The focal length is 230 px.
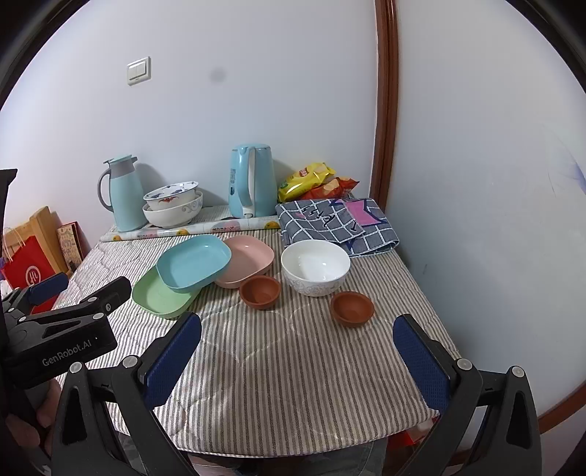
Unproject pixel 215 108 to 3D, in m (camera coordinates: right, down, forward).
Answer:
(-0.253, -0.432, 0.563)

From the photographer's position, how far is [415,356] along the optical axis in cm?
8.2

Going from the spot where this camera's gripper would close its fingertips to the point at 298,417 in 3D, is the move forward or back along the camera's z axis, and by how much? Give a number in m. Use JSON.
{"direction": "forward", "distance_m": 0.096}

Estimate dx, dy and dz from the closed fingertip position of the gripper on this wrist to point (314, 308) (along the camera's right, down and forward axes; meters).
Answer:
(0.028, 0.065, 0.250)

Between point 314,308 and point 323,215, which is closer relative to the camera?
point 314,308

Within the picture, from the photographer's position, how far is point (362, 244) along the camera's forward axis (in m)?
0.509

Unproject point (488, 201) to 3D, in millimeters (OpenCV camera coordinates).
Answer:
(377, -95, 318)

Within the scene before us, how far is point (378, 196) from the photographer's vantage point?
0.770 meters

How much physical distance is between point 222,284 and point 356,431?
32.3cm

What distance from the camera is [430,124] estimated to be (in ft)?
1.460

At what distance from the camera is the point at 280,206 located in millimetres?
558

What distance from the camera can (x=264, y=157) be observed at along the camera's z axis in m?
0.554

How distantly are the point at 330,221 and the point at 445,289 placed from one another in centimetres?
34.7

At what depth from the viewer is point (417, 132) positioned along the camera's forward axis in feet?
1.669

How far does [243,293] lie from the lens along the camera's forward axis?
14.69 inches

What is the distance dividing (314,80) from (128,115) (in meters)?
0.630

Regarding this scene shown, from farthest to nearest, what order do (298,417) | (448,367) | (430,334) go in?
(430,334), (298,417), (448,367)

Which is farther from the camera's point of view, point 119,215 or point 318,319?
point 119,215

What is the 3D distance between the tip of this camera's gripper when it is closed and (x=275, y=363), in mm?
207

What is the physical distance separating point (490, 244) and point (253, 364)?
479 millimetres

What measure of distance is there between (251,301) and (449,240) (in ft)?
1.539

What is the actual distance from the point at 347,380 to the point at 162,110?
2.765 ft

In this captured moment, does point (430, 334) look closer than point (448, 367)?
No

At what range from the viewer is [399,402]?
0.231 metres

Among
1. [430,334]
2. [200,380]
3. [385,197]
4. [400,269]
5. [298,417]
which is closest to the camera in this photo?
[298,417]

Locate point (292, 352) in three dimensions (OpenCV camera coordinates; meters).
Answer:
(-0.008, 0.151, 0.307)

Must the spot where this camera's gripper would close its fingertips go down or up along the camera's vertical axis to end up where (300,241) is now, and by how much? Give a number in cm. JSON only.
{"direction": "up", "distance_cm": 5.1}
